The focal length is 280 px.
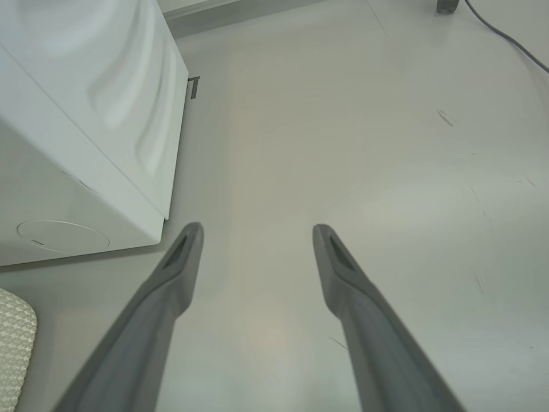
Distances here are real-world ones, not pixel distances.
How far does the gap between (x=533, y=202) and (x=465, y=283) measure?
0.507 ft

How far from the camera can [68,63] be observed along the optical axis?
10.56 inches

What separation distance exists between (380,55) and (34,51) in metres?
0.606

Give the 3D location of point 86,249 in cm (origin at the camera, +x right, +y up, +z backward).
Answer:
(-27.9, -6.4, -38.5)

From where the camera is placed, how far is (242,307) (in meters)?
0.362

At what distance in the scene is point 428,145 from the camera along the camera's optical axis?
472 mm

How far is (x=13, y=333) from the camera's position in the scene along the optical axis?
1.064 feet

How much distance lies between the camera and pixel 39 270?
43.1 cm

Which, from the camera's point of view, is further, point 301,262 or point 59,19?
point 301,262

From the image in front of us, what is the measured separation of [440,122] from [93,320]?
2.051ft

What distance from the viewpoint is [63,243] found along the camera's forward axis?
363mm

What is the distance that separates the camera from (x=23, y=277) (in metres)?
0.428

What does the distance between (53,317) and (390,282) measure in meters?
0.487

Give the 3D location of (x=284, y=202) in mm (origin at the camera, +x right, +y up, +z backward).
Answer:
(12, 6, -449)

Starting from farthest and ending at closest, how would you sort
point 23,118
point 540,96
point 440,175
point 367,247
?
point 540,96 → point 440,175 → point 367,247 → point 23,118

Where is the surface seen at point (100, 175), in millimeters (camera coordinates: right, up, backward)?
(-192, 34, -292)

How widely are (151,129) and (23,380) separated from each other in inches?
16.05

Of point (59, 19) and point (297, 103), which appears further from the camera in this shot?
point (297, 103)

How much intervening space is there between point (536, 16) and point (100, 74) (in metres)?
0.834

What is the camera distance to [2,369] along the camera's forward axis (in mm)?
298

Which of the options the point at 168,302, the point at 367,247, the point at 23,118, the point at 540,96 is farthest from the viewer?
the point at 540,96

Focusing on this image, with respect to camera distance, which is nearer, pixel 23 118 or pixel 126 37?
pixel 23 118

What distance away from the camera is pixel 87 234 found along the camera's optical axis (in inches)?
13.85
